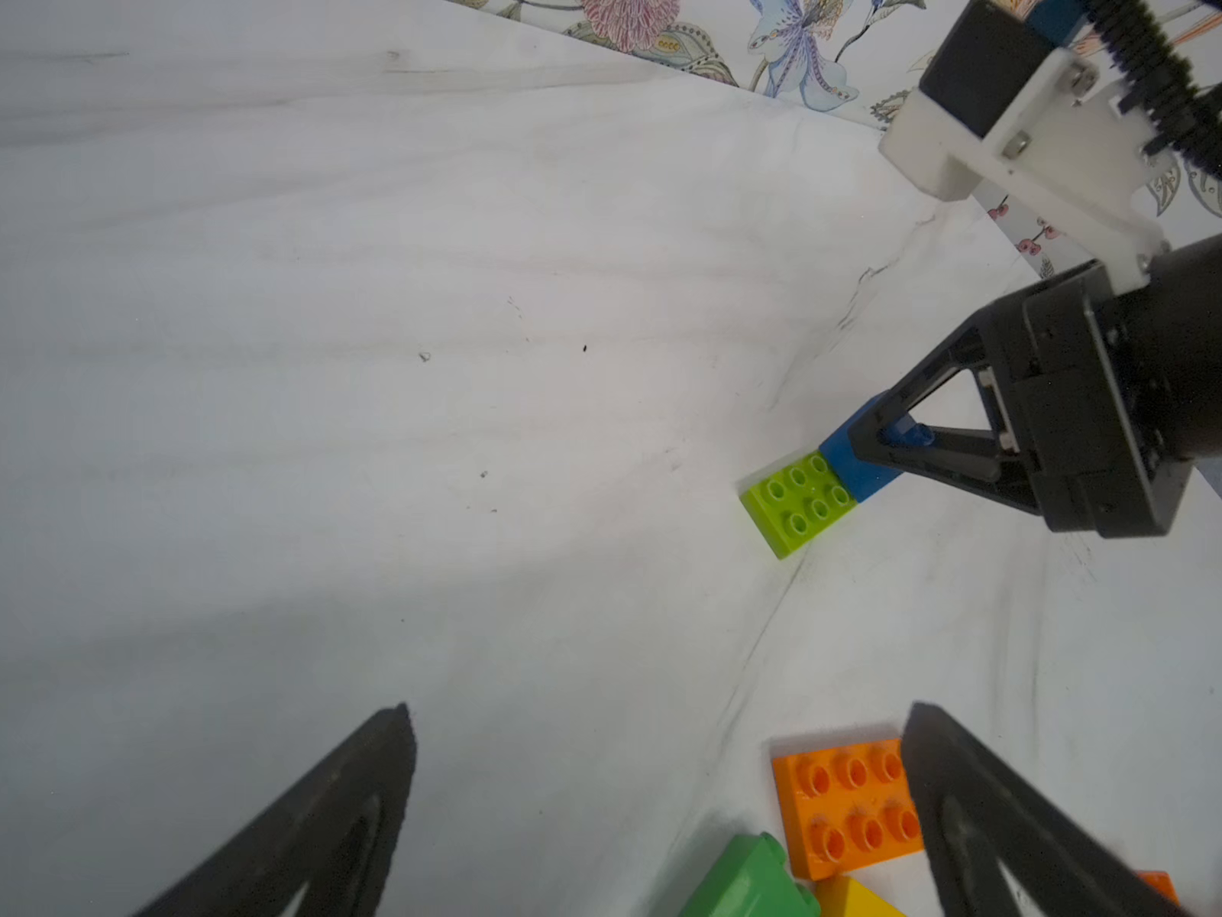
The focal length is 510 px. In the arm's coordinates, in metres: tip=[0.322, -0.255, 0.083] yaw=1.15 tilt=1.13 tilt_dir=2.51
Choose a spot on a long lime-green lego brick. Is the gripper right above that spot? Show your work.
Long lime-green lego brick: at (797, 501)
Going straight down, the gripper lands at: (560, 774)
Offset right in the image ≈ 0.093 m
Offset up in the image ≈ 0.099 m
Image right, in the arm's axes = (cos(yaw), sin(yaw)) = (cos(1.15), sin(1.15)) = (0.408, 0.913)
Image up, in the arm's axes = (-sin(yaw), cos(yaw)) = (-0.913, 0.408)
Move = offset right * image right + offset up * image up = 0.093 * (0.408, 0.913) + 0.099 * (-0.913, 0.408) = (-0.052, 0.125) m
Target = tip + move = (0.322, -0.255) + (-0.052, 0.125) = (0.270, -0.130) m
Distance to move = sqrt((-0.052)^2 + 0.125^2) = 0.135 m
Lined up (within 0.02 m)? 0.135 >= 0.02, so no
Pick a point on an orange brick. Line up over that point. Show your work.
Orange brick: at (848, 810)
Going straight down, the gripper lands at: (560, 774)
Offset right in the image ≈ 0.095 m
Offset up in the image ≈ -0.008 m
Image right, in the arm's axes = (cos(yaw), sin(yaw)) = (cos(1.15), sin(1.15)) = (0.408, 0.913)
Image up, in the arm's axes = (-sin(yaw), cos(yaw)) = (-0.913, 0.408)
Move = offset right * image right + offset up * image up = 0.095 * (0.408, 0.913) + (-0.008) * (-0.913, 0.408) = (0.046, 0.083) m
Target = tip + move = (0.322, -0.255) + (0.046, 0.083) = (0.368, -0.172) m
Distance to move = sqrt(0.046^2 + 0.083^2) = 0.095 m
Lined up already (within 0.02 m)? 0.095 >= 0.02, so no
